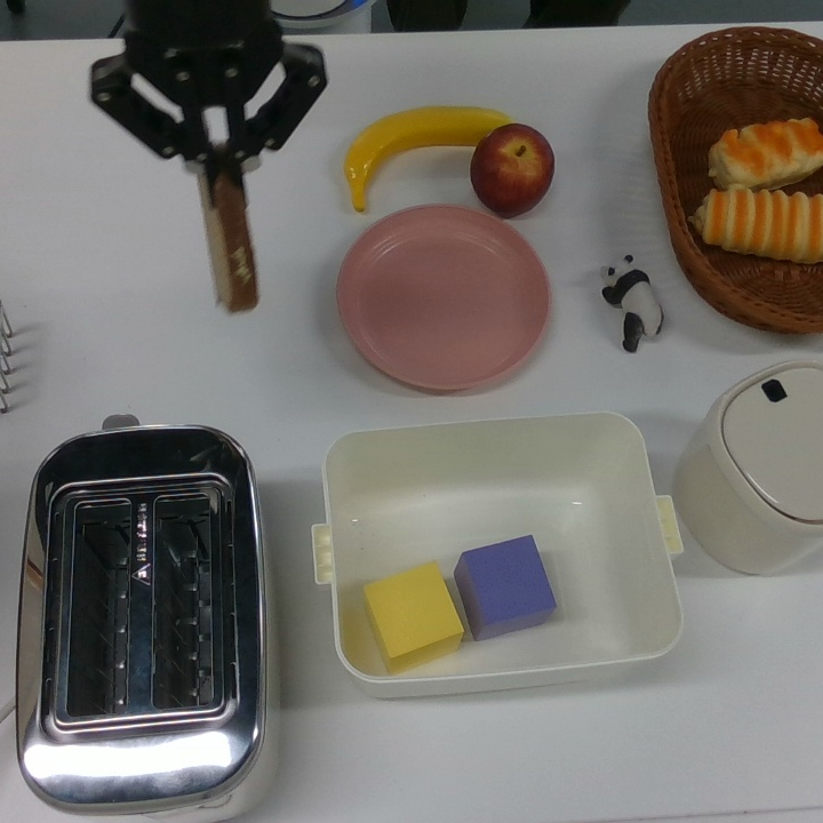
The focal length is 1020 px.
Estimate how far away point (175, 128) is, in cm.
58.7
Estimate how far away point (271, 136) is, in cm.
58.4
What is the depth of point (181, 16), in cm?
49.2
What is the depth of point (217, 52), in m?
0.538
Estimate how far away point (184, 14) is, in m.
0.491
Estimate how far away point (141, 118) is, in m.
0.564
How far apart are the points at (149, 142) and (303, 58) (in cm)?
10.0
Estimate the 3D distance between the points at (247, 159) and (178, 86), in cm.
7.1
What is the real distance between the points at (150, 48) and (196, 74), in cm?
2.7
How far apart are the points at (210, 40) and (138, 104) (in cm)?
8.1
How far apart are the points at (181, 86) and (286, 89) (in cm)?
6.2
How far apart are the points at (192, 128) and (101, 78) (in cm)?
5.4
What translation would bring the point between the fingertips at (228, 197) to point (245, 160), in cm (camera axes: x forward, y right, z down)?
-3.0, 1.5, -1.5
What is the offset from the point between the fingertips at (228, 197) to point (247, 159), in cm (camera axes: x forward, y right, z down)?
-3.0, 1.6, -1.6
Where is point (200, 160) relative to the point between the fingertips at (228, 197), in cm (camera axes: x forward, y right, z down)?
-4.0, -1.0, -1.3
